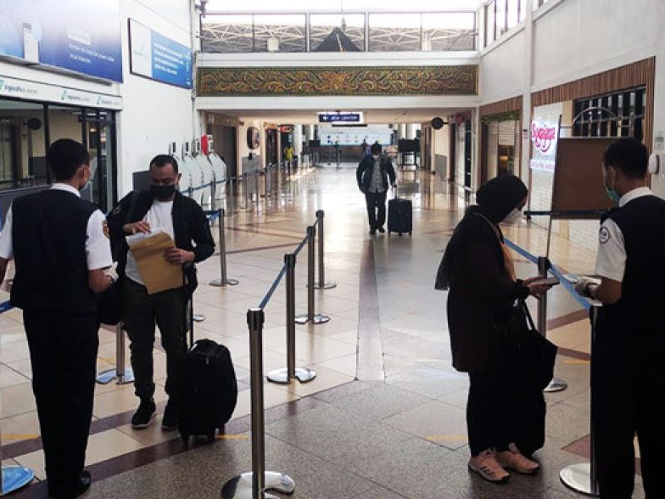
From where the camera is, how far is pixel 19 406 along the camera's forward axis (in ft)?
16.5

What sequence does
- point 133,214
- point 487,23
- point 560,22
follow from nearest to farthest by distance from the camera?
point 133,214 < point 560,22 < point 487,23

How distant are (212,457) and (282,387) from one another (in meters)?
1.28

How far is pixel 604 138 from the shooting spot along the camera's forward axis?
26.6 ft

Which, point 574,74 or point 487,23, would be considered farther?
point 487,23

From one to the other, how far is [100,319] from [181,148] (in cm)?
1671

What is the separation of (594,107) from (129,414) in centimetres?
896

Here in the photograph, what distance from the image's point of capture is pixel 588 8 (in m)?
11.8

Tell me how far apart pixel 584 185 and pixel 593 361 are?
5156 mm

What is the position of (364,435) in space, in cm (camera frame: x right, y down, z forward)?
(18, 108, 445)

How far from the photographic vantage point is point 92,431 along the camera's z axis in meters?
4.59

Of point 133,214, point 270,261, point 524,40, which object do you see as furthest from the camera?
point 524,40

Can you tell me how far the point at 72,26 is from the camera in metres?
13.0

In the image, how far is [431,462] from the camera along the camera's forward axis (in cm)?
405

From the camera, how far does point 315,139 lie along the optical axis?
5916 cm

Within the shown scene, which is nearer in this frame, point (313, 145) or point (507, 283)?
point (507, 283)

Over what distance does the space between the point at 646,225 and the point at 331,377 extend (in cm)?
302

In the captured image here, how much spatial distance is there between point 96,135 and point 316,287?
8068 mm

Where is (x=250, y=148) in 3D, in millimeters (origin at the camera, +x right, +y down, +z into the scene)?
(-3478, -4272, 32823)

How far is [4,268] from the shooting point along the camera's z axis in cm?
366

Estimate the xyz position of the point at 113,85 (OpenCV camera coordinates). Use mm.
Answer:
(-4419, -3308, 15604)

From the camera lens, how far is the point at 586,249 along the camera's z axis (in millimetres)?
11890

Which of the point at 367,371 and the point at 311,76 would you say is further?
the point at 311,76
